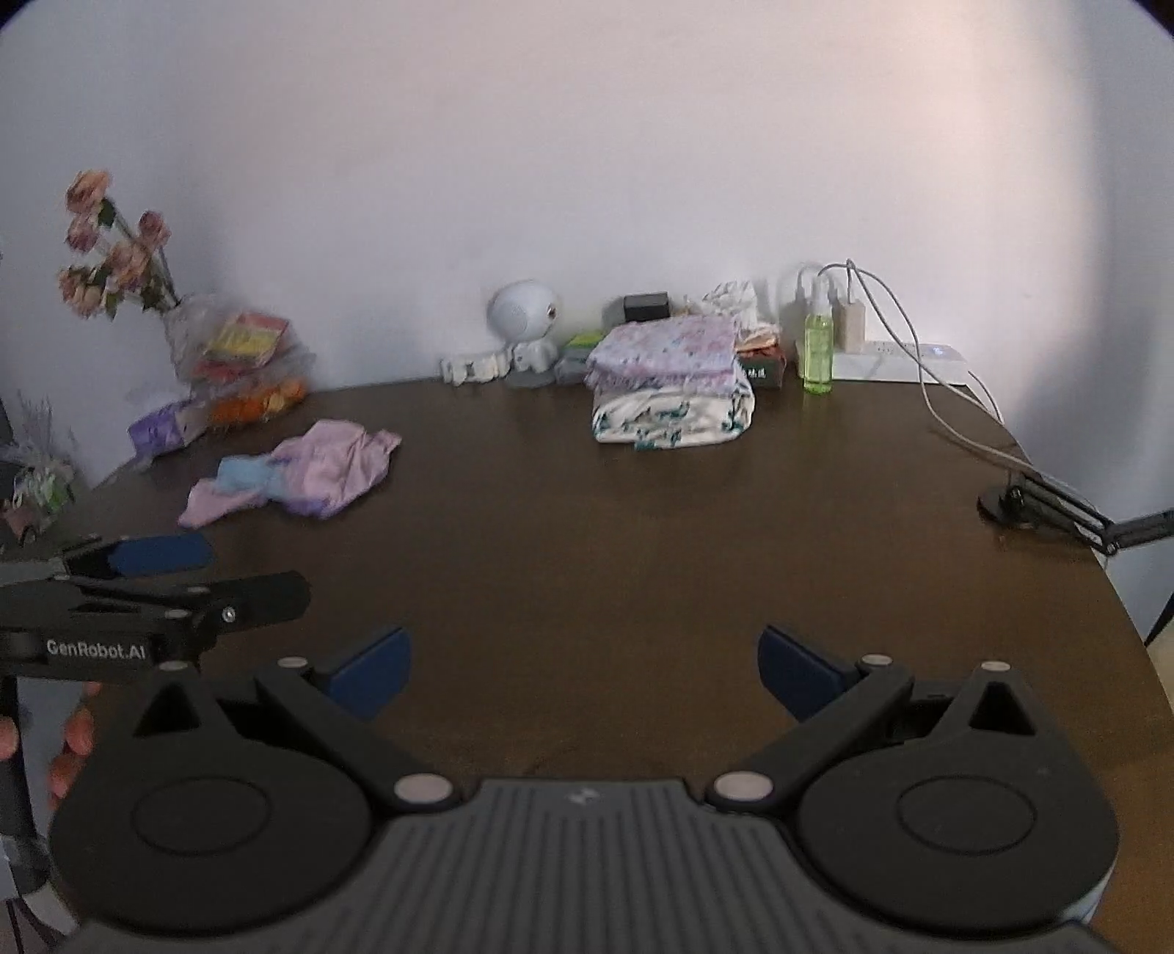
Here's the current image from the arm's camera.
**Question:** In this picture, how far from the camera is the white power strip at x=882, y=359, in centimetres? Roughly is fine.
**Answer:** It's about 57 centimetres away.

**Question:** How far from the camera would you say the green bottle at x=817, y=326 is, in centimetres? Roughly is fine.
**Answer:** Depth: 54 centimetres.

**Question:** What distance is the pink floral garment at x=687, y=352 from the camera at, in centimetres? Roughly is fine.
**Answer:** Roughly 48 centimetres from the viewpoint.

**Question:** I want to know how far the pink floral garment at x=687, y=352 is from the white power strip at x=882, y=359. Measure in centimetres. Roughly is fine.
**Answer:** It comes to 28 centimetres.

